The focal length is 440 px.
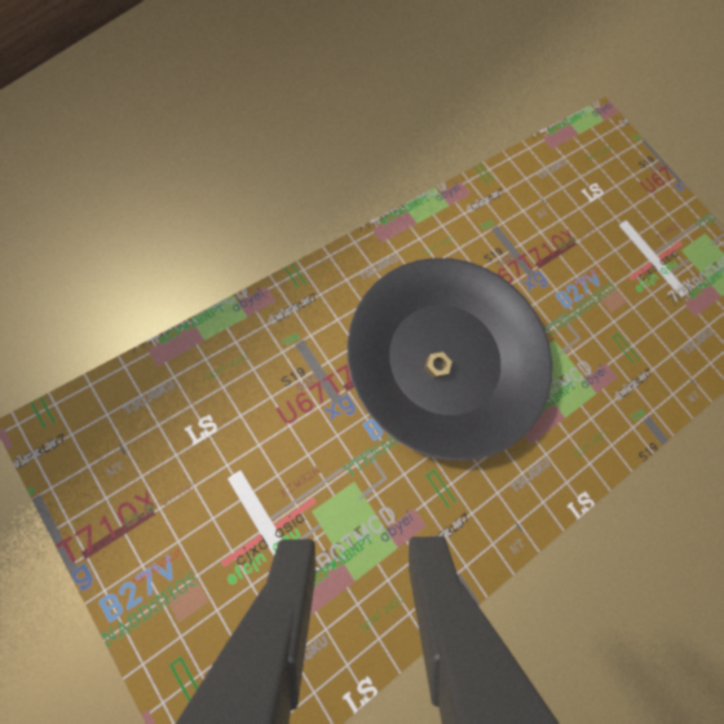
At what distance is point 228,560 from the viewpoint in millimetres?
333

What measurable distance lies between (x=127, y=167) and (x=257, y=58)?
0.605 feet

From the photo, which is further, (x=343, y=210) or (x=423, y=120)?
(x=423, y=120)

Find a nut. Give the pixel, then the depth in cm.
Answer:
(442, 361), 39.0 cm

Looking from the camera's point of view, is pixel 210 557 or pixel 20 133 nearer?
pixel 210 557

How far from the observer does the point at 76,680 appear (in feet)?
0.99

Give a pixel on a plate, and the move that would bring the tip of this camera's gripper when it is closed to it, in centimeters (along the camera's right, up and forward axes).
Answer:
[476, 347], offset (10.4, 6.6, 28.3)

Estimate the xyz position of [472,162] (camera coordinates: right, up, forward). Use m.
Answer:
(0.116, 0.210, 0.466)

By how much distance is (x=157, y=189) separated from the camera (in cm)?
41.1

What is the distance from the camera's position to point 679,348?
0.43 meters

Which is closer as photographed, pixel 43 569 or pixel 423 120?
pixel 43 569

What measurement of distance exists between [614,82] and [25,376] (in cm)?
68.4

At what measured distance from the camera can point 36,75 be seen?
42.9 centimetres

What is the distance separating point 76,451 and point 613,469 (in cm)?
44.4

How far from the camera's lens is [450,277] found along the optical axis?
0.41 m

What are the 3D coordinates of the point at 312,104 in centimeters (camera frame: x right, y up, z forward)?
(-5.2, 26.8, 46.1)

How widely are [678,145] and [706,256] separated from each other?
14.3 centimetres

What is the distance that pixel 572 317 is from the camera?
0.43m

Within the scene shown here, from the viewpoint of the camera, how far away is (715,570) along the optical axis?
37.8 centimetres
